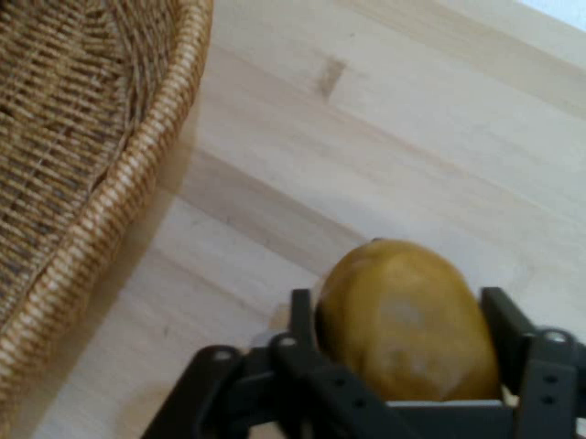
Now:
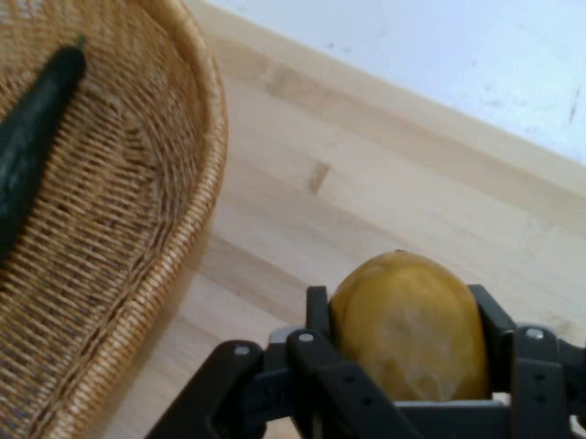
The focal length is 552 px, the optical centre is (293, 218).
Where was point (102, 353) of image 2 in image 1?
[32, 297]
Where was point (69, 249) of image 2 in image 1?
[12, 162]
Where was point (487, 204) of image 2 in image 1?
[545, 114]
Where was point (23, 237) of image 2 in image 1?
out of view
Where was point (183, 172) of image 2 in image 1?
[157, 66]
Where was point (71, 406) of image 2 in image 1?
out of view
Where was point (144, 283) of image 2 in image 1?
[91, 203]
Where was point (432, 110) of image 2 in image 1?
out of view
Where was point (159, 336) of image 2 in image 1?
[128, 273]
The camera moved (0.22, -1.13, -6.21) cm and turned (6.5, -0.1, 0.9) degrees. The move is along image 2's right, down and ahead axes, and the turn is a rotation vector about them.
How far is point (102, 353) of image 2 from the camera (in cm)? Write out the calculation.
In image 1: (32, 297)
Lens distortion: small
Corrected for the turn = (32, 297) rotated by (-6.5, 0.1, -0.9) degrees = (29, 366)
Shift in x = 29 − 102 = -73 px
Pixels from centre = 29 − 293 = -264 px
Depth = (focal length × move right − pixels from centre × move ahead) / shift = (552 × 0.22 − (-264) × (-6.21)) / (-73) = (121.44 − 1639.44) / (-73) = -1518 / (-73) = 20.8 cm
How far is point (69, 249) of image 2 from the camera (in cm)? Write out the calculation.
In image 1: (12, 162)
Lens distortion: small
Corrected for the turn = (12, 162) rotated by (-6.5, 0.1, -0.9) degrees = (14, 229)
Shift in x = 14 − 69 = -55 px
Pixels from centre = 14 − 293 = -279 px
Depth = (focal length × move right − pixels from centre × move ahead) / shift = (552 × 0.22 − (-279) × (-6.21)) / (-55) = (121.44 − 1732.59) / (-55) = -1611.15 / (-55) = 29.3 cm
